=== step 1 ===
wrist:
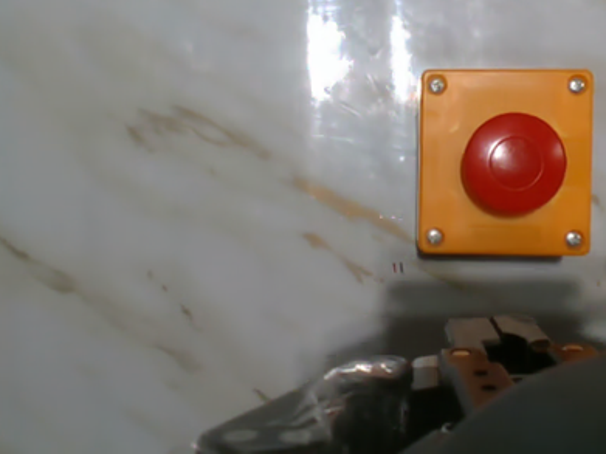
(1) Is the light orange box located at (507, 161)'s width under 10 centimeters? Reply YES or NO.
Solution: YES
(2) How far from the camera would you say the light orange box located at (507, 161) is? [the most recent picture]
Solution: The estimated depth of the light orange box located at (507, 161) from the camera is 27.9 centimeters.
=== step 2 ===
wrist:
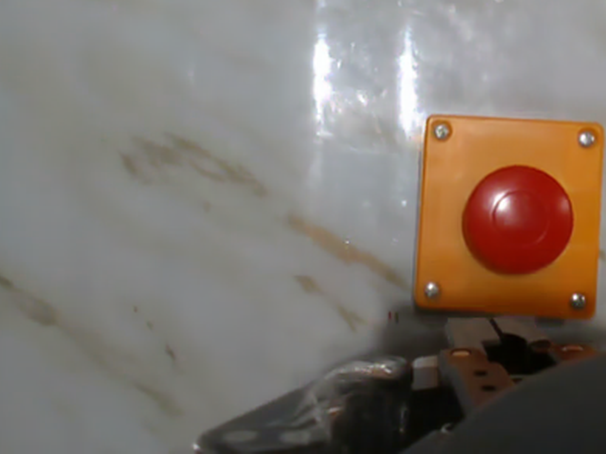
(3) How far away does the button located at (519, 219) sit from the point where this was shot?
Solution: The range from the camera to the button located at (519, 219) is 26.6 centimeters.
